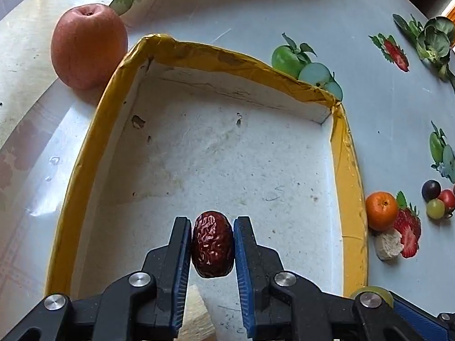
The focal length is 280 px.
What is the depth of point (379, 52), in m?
0.328
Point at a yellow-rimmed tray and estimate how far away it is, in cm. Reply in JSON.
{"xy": [350, 173], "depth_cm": 20.5}
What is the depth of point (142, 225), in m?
0.179
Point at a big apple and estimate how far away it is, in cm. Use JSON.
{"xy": [88, 45], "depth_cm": 18.8}
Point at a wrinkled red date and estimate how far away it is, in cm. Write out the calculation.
Pixel: (211, 252)
Edges: (212, 210), (212, 278)
Apparent size = 278 - 210 = 68 px
Physical size ~ 2.9 cm
Depth = focal length * physical size / apparent size = 280 * 2.9 / 68 = 11.9 cm
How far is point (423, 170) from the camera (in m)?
0.285
